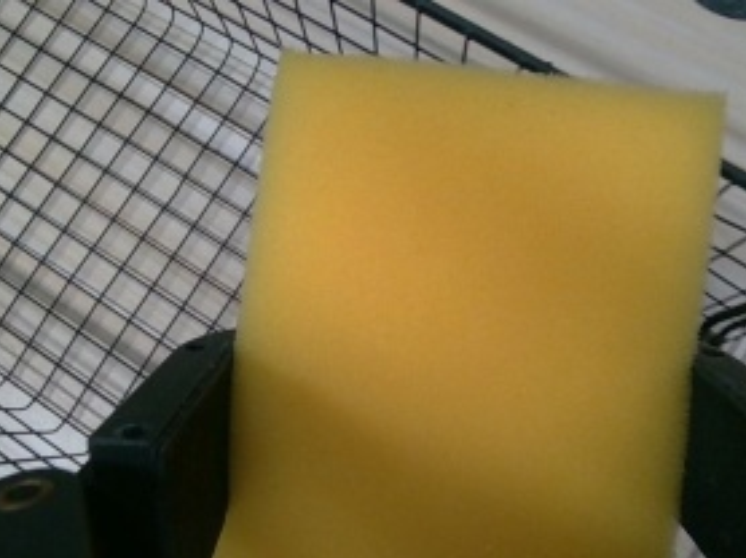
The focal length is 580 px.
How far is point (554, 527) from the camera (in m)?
0.083
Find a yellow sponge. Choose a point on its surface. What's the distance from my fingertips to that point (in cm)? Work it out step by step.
Where the fingertips would meet: at (431, 366), depth: about 11.2 cm
Yellow sponge: at (462, 363), depth: about 8.3 cm
Forward = object depth - fingertip depth = 8.3 - 11.2 = -2.9 cm
Right of the fingertips: about 0.2 cm
Down from the fingertips: about -0.3 cm
Straight-line distance = sqrt(forward^2 + right^2 + down^2) = sqrt((-2.9)^2 + 0.2^2 + (-0.3)^2) = 2.9 cm
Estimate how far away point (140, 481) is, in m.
0.065
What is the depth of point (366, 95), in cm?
8.4
